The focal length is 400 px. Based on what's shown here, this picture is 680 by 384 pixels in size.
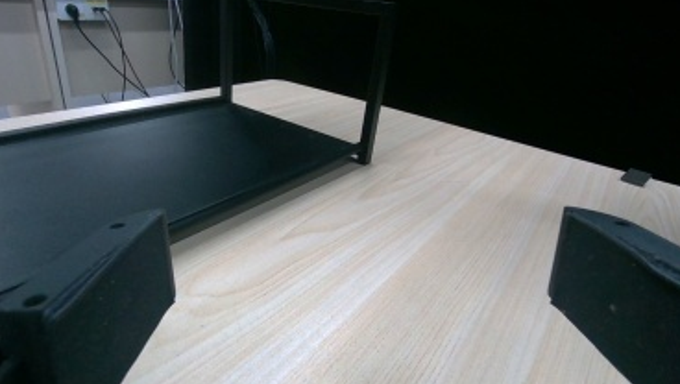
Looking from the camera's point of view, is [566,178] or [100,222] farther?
[566,178]

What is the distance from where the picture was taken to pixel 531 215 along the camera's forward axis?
1.117ft

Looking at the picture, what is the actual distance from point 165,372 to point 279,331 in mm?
54

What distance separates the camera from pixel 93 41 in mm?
1413

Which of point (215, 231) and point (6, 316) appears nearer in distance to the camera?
point (6, 316)

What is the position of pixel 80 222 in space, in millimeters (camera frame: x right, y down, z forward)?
(-161, 19, 241)

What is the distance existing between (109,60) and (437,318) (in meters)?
1.663

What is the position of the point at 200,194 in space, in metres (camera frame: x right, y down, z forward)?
(-0.101, 0.002, 0.288)

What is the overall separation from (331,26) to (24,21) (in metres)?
0.988

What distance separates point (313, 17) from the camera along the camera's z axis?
1293 mm

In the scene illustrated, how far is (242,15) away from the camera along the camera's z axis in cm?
142.3

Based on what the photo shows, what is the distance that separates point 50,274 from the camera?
0.063 m

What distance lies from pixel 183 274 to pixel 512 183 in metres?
0.317

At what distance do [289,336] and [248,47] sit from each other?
1.424 m

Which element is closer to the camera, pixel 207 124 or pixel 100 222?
pixel 100 222

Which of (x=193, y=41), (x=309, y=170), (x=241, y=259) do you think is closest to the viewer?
(x=241, y=259)

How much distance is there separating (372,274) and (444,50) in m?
0.986

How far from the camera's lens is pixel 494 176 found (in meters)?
0.408

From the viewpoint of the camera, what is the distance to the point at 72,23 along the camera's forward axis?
4.394 ft

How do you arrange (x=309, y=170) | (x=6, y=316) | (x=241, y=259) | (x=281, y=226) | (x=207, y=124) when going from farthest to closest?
(x=207, y=124), (x=309, y=170), (x=281, y=226), (x=241, y=259), (x=6, y=316)

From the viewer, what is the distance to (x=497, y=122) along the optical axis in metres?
1.062

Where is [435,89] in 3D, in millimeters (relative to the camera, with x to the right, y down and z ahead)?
(267, -289, 1134)

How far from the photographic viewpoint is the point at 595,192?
1.319 feet
